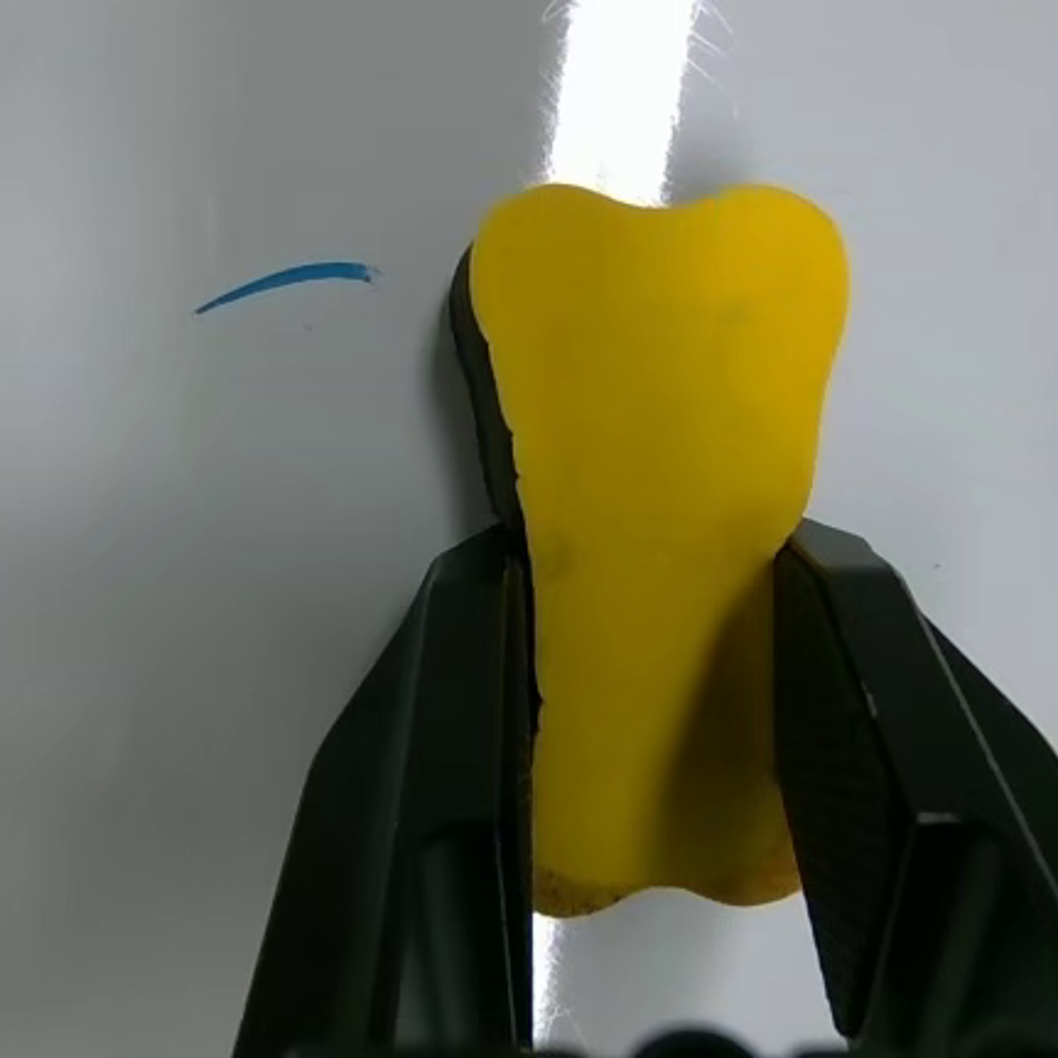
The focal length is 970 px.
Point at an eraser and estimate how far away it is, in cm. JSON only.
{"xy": [654, 592], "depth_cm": 8.6}
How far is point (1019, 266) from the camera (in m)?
0.119
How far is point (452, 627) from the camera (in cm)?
7.5
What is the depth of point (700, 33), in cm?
10.9
